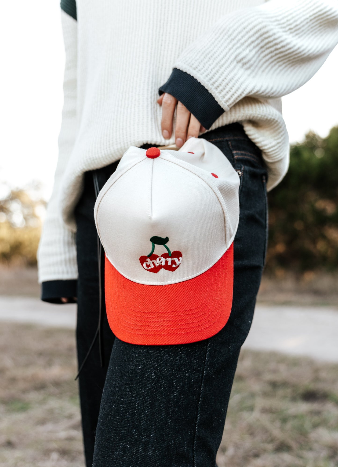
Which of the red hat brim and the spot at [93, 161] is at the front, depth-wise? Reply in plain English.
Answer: Looks like the red hat brim.
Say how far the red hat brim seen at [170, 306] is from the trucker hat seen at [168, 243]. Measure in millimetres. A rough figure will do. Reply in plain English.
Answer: Straight line: 89 millimetres.
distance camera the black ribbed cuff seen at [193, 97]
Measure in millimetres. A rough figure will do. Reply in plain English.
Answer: 928 millimetres from the camera.
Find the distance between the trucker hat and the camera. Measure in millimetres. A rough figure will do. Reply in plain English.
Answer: Roughly 838 millimetres from the viewpoint.
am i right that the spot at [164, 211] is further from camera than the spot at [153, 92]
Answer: nope
